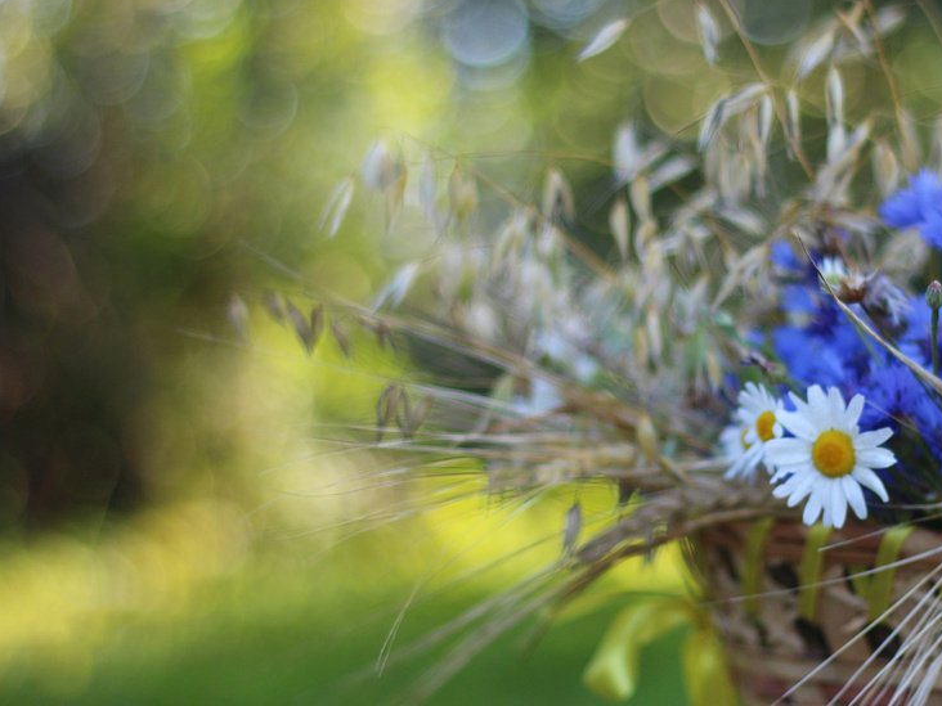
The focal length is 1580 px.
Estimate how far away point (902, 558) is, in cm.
49.0
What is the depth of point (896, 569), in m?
0.496
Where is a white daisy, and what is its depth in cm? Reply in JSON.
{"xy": [828, 457], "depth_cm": 48.5}
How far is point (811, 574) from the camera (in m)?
0.505
